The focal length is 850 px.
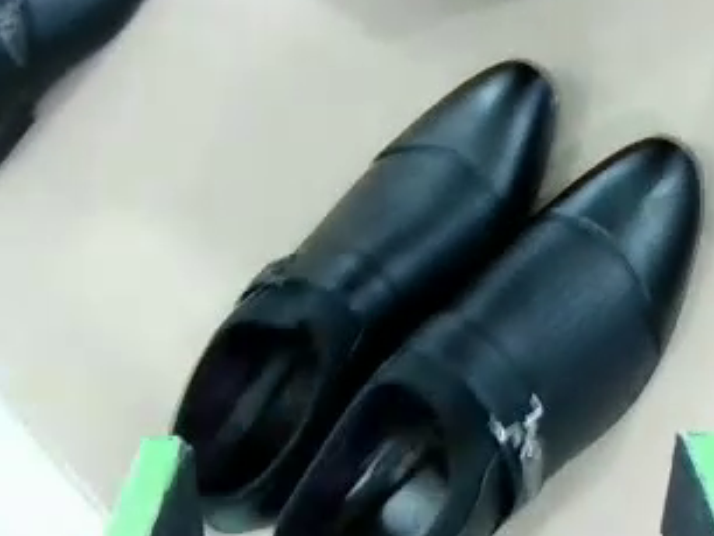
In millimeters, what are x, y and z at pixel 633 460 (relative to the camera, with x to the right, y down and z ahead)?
(128, 91, 373)

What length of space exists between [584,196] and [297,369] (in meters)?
0.15

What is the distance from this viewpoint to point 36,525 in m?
0.66

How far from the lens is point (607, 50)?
420 millimetres

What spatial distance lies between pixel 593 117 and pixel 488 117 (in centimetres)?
6.4

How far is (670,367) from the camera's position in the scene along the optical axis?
377 millimetres

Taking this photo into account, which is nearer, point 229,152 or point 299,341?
point 299,341

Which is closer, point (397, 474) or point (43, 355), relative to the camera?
point (397, 474)

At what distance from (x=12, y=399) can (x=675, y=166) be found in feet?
1.37

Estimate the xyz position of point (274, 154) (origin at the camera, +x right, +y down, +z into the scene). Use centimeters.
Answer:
(-4.8, -6.4, 47.8)

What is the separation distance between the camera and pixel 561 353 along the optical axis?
33.7 cm

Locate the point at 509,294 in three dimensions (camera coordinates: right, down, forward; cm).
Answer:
(6.3, 1.1, 34.4)

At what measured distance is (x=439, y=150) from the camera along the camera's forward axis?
1.285 ft

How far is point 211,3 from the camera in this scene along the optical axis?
52.0 centimetres

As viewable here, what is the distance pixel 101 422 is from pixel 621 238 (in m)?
0.32

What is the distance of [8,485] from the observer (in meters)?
0.68

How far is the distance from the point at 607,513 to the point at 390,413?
0.417 ft

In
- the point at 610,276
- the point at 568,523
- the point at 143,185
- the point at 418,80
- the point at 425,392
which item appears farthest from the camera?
the point at 143,185

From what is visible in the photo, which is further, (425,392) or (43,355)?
(43,355)

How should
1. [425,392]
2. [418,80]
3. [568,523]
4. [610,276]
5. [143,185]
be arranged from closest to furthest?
1. [425,392]
2. [610,276]
3. [568,523]
4. [418,80]
5. [143,185]

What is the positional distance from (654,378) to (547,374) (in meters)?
0.08

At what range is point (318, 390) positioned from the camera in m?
0.34

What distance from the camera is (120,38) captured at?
0.54 meters
